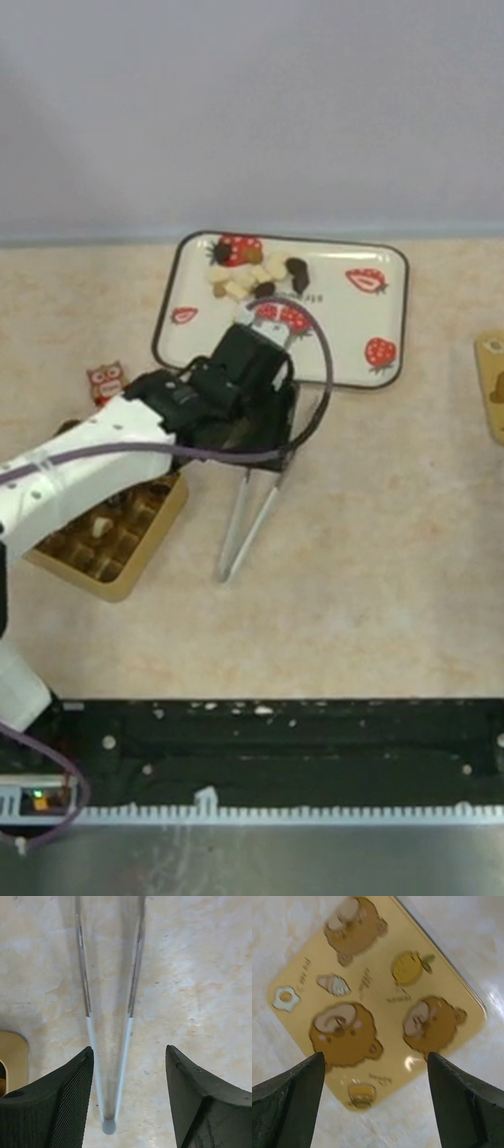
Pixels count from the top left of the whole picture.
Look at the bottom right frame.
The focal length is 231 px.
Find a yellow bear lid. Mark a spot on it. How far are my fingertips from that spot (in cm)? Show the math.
Where the fingertips would meet: at (376, 1057), depth: about 14.9 cm
Yellow bear lid: at (380, 1002), depth: about 23.1 cm
Forward = object depth - fingertip depth = 23.1 - 14.9 = 8.2 cm
Right of the fingertips: about 0.2 cm
Down from the fingertips: about -4.3 cm
Straight-line distance = sqrt(forward^2 + right^2 + down^2) = sqrt(8.2^2 + 0.2^2 + (-4.3)^2) = 9.3 cm
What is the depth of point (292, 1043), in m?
0.279
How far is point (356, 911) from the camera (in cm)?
22.2
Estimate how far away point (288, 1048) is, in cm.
28.2
